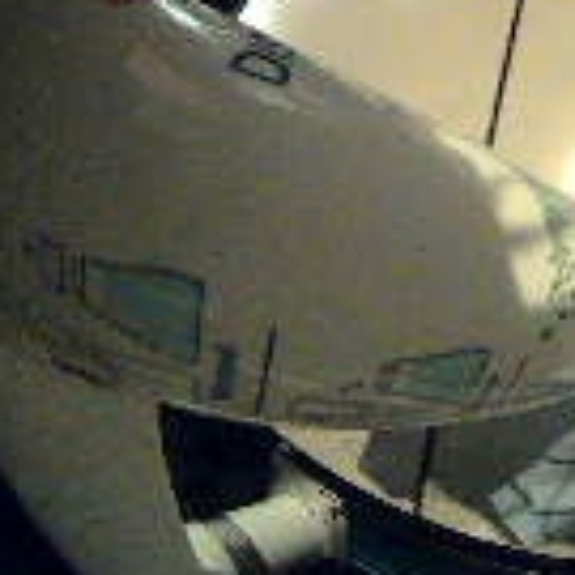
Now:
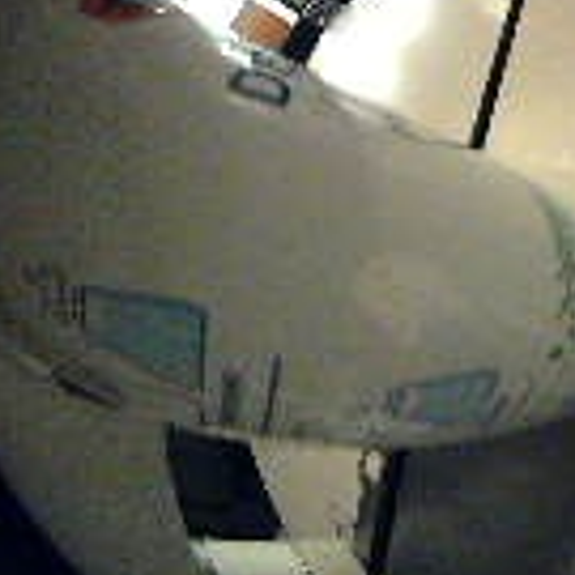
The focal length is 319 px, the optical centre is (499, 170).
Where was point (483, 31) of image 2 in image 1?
[479, 92]
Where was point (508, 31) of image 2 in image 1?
[496, 97]
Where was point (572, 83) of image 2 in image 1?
[537, 143]
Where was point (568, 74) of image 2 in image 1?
[534, 138]
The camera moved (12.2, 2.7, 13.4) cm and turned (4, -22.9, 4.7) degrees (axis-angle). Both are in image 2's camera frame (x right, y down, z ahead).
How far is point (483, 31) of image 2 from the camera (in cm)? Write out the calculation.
Same point in image 1: (479, 92)
Lens distortion: small
Without the rotation = (479, 92) rotated by (-4, 22.9, -4.7) degrees = (604, 109)
Shift in x = 604 - 483 = 121 px
Pixels from centre = 604 - 499 = 105 px
Depth = (focal length * move right - pixels from centre * move ahead) / shift = (319 * 12.2 - 105 * 13.4) / 121 = (3891.8 - 1407) / 121 = 2484.8 / 121 = 20.5 cm
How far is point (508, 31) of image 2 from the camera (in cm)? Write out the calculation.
Same point in image 1: (496, 97)
Lens distortion: small
Without the rotation = (496, 97) rotated by (-4, 22.9, -4.7) degrees = (623, 111)
Shift in x = 623 - 508 = 115 px
Pixels from centre = 623 - 499 = 124 px
Depth = (focal length * move right - pixels from centre * move ahead) / shift = (319 * 12.2 - 124 * 13.4) / 115 = (3891.8 - 1661.6) / 115 = 2230.2 / 115 = 19.4 cm
